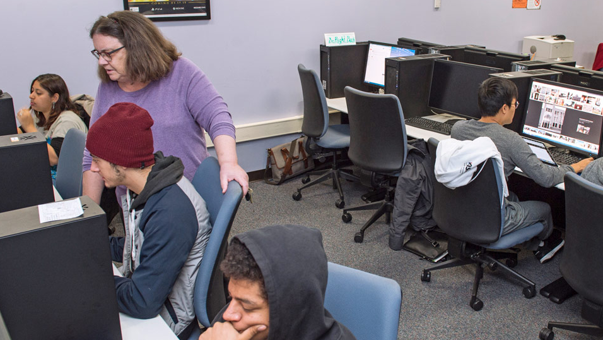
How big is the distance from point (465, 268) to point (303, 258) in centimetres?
220

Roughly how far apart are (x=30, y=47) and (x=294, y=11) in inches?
73.6

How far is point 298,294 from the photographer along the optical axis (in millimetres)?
914

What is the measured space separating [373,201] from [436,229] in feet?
2.11

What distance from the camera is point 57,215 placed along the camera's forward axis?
102 cm

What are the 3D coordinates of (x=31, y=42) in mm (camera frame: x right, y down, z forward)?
(-1673, -790, 3281)

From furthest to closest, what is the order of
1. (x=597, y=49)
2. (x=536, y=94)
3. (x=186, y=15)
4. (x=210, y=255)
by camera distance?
(x=597, y=49), (x=186, y=15), (x=536, y=94), (x=210, y=255)

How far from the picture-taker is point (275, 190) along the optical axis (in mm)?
4110

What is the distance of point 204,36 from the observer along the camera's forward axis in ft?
12.4

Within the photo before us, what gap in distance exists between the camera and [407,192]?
9.54 feet

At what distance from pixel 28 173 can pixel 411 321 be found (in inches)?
67.7

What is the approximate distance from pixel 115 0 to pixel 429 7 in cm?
269

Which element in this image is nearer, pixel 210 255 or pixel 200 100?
pixel 210 255

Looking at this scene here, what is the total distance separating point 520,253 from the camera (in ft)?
10.1

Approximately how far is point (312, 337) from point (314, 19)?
354cm

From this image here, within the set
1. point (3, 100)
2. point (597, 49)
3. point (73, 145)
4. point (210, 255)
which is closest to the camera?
point (210, 255)

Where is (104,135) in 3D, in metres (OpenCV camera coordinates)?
(-0.51, -0.09, 1.39)

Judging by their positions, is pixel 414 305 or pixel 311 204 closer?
pixel 414 305

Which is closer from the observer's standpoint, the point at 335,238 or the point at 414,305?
the point at 414,305

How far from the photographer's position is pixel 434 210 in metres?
2.65

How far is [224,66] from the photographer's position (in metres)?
3.93

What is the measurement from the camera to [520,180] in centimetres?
332

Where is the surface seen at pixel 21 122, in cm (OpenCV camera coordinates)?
(-144, -24, 272)
